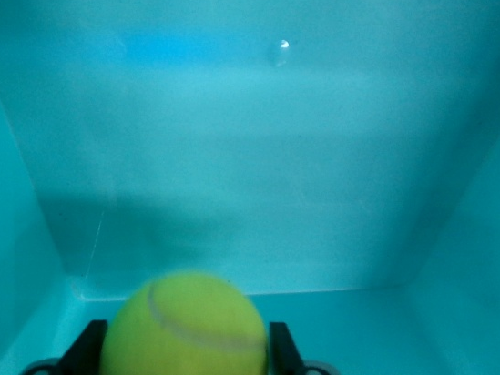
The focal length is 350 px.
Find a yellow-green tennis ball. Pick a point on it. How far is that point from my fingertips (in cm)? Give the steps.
Where the fingertips would meet: pixel (191, 336), depth ≈ 16.4 cm
Yellow-green tennis ball: pixel (185, 351), depth ≈ 12.0 cm
Ahead = object depth - fingertip depth = 12.0 - 16.4 = -4.4 cm
Right of the fingertips ≈ 0.1 cm
Down from the fingertips ≈ -1.0 cm
Straight-line distance = sqrt(ahead^2 + right^2 + down^2) = sqrt((-4.4)^2 + 0.1^2 + (-1.0)^2) = 4.5 cm
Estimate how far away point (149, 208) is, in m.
0.180
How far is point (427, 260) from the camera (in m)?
0.212
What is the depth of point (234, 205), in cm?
18.4
